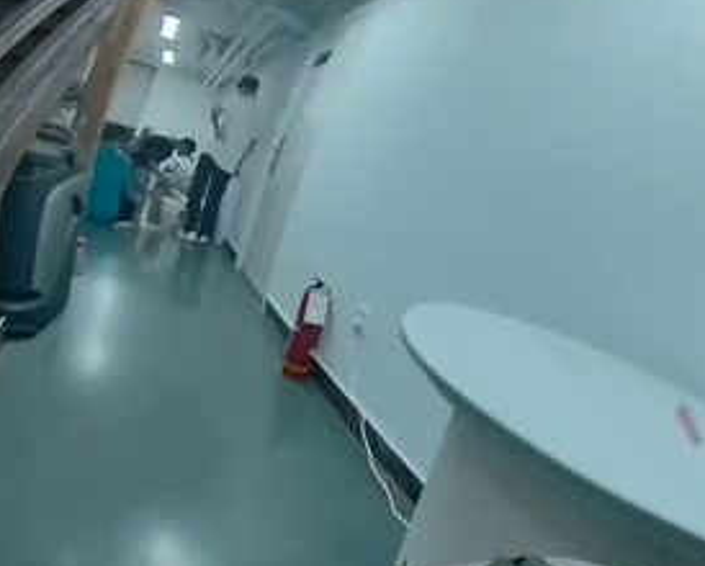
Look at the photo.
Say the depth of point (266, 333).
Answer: around 96.6 in
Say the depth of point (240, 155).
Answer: around 163.9 in
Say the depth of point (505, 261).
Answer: around 41.8 in
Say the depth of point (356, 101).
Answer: around 90.4 in
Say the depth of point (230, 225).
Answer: around 169.7 in
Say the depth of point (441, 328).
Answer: around 16.0 in
